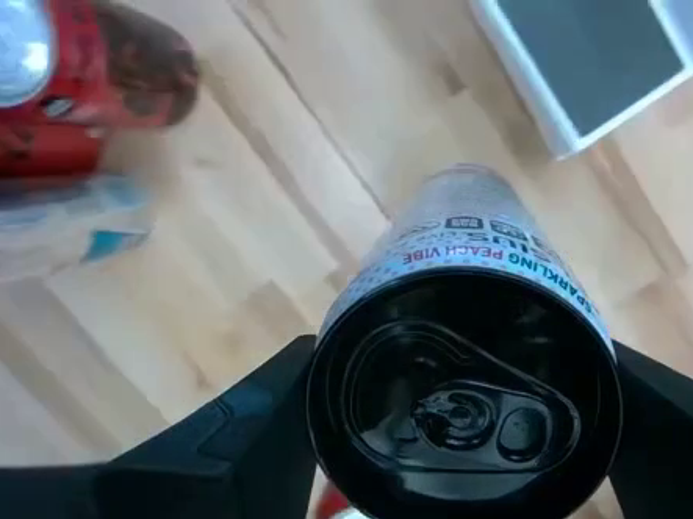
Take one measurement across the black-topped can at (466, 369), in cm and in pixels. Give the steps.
True size ≈ 5.7 cm
Opposite edges: (326, 469), (581, 288)
Size in the image = √((581 - 326)² + (469 - 288)²) = 313 px
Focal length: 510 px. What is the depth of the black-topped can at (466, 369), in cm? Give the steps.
Depth = focal length · true size / size in the image = 510 · 5.7 / 313 = 9.3 cm
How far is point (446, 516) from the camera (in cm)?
9.6
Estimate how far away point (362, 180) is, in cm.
32.7
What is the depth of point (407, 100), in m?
0.314
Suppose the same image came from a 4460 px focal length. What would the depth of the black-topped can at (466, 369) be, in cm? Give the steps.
Depth = focal length · true size / size in the image = 4460 · 5.7 / 313 = 81.2 cm
